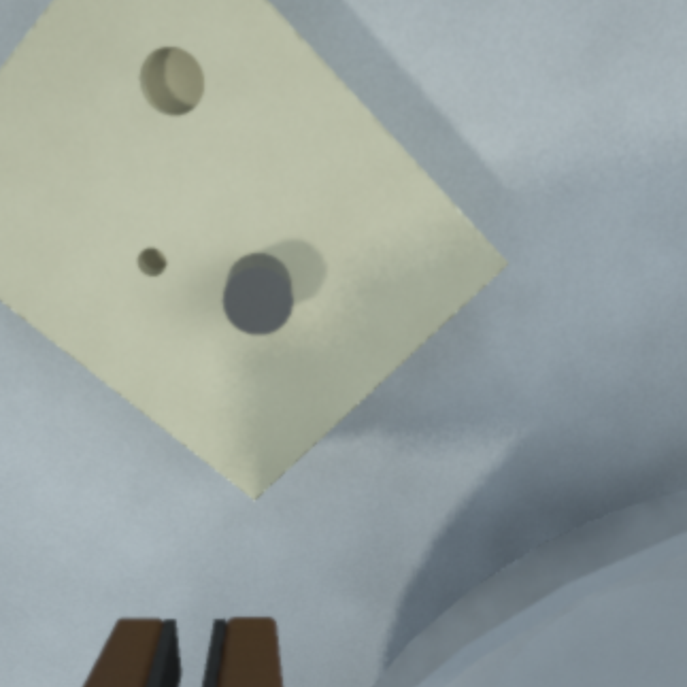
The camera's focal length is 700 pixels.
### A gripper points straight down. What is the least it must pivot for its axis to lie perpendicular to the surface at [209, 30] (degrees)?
0

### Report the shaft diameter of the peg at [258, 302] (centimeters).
0.9

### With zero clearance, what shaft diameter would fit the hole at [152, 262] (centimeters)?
0.4

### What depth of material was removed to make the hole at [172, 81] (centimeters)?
0.5

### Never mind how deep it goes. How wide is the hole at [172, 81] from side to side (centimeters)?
0.8

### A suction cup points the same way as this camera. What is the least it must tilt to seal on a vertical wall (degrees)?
70

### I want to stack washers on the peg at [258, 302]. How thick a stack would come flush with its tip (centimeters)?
0.9

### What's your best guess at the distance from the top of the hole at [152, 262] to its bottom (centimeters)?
0.4

